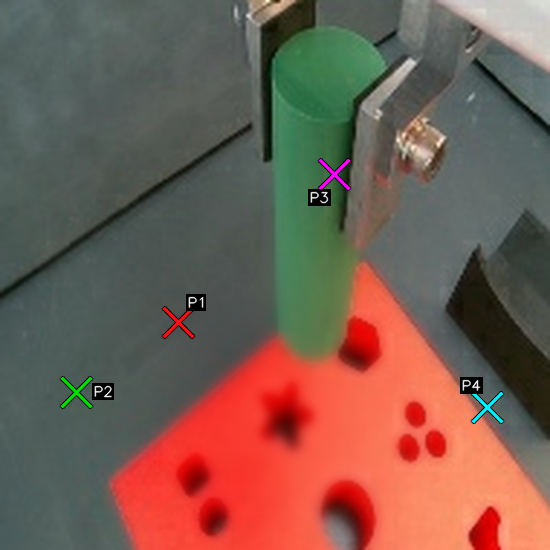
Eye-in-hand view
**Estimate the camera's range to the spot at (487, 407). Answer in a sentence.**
The distance between the lens and the spot at (487, 407) is 378 mm.

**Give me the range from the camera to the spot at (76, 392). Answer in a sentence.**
The z-distance from the camera to the spot at (76, 392) is 381 mm.

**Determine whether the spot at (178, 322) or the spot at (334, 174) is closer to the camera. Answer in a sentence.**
Of the two, the spot at (178, 322) and the spot at (334, 174), the one nearest the camera is the spot at (334, 174).

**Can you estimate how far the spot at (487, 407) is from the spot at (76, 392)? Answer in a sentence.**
The 3D distance between the spot at (76, 392) and the spot at (487, 407) comes to 345 mm.

